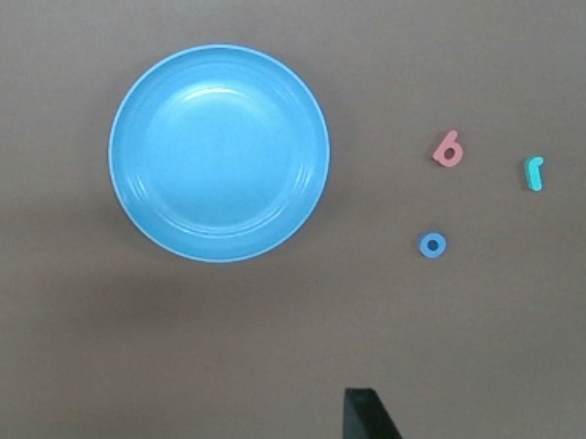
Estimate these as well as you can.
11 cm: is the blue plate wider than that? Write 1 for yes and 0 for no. 1
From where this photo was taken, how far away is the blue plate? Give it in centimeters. 56.9
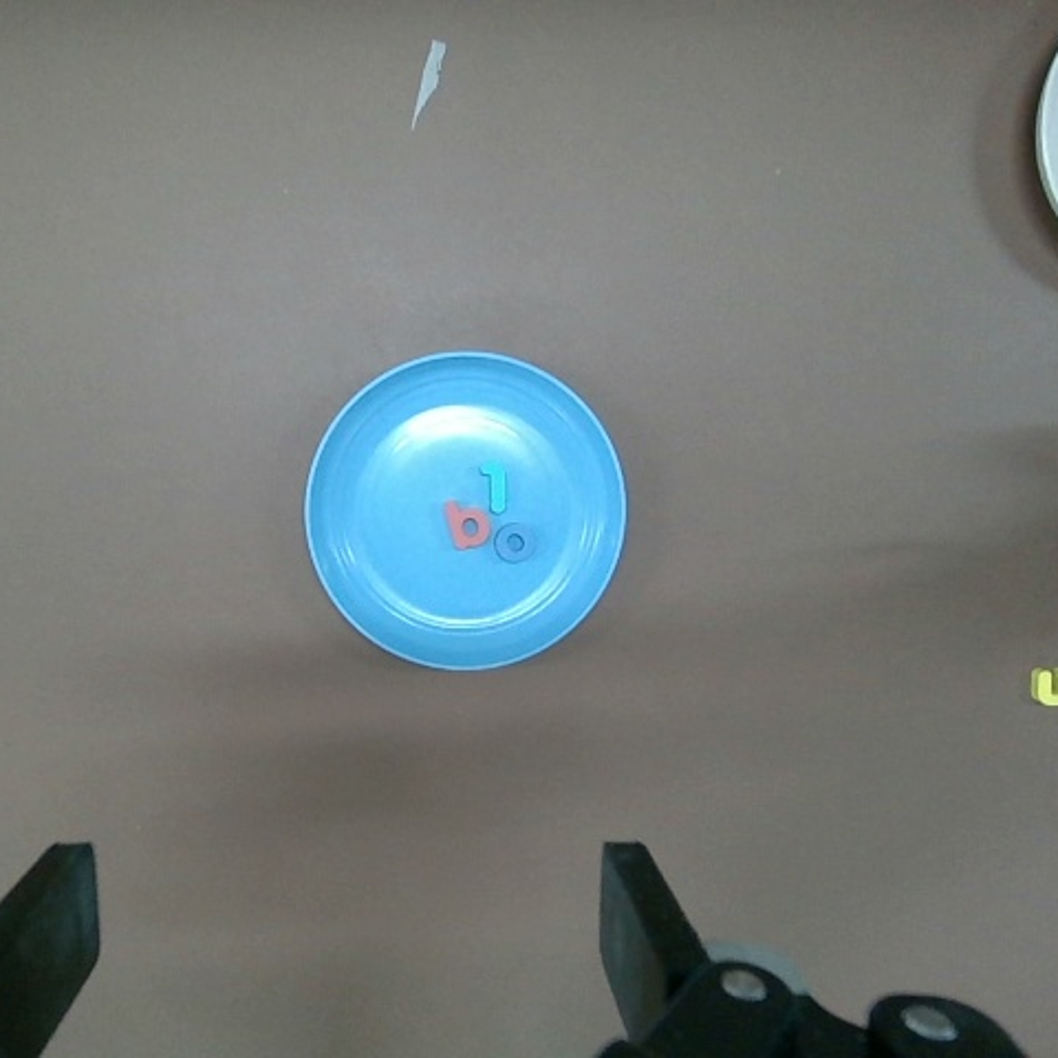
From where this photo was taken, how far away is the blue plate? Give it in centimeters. 54.4
